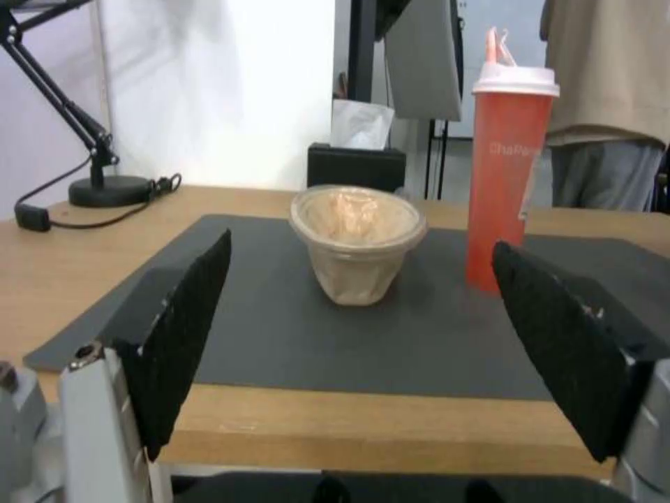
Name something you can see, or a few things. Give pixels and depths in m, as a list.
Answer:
- light-wood table [350, 432]: 0.224 m

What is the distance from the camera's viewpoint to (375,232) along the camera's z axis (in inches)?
17.15

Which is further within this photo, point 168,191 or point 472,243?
point 168,191

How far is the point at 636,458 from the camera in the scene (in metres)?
0.07

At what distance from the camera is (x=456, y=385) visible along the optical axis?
0.26 meters

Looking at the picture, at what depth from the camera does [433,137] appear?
2668 millimetres

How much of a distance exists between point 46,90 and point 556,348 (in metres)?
0.82

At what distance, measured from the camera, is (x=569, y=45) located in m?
1.04

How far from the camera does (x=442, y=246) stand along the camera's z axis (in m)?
0.53

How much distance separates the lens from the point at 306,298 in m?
0.37

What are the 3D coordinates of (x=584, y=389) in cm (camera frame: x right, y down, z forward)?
(6.1, 2.5, 8.2)

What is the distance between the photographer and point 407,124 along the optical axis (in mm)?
2900

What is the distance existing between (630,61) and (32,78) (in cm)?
141.1

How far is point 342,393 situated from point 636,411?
0.644ft

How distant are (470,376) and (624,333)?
212 mm

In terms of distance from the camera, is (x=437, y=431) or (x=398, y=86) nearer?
(x=437, y=431)

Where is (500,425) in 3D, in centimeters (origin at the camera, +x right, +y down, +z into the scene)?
(11.6, 9.0, 23.3)

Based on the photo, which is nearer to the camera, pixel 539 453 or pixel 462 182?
pixel 539 453
